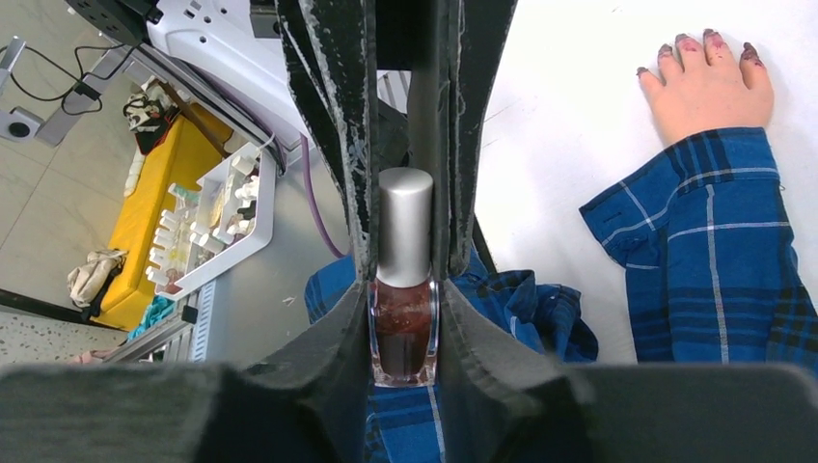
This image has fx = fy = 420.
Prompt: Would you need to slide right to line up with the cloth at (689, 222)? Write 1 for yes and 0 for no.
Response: 1

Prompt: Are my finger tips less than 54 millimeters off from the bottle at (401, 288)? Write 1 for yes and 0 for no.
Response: 1

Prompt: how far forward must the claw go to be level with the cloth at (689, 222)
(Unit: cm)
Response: 11.7 centimeters.

